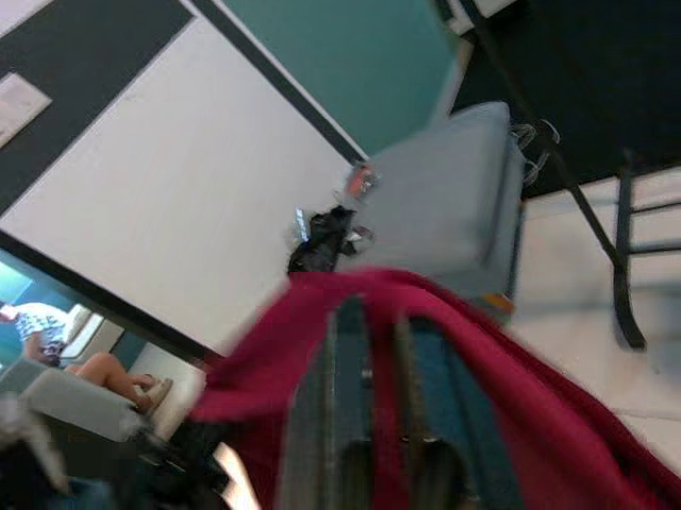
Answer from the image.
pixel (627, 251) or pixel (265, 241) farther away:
pixel (265, 241)
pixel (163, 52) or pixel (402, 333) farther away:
pixel (163, 52)
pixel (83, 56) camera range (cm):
96
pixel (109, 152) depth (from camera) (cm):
96
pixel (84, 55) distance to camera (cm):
97
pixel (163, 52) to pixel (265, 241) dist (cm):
54
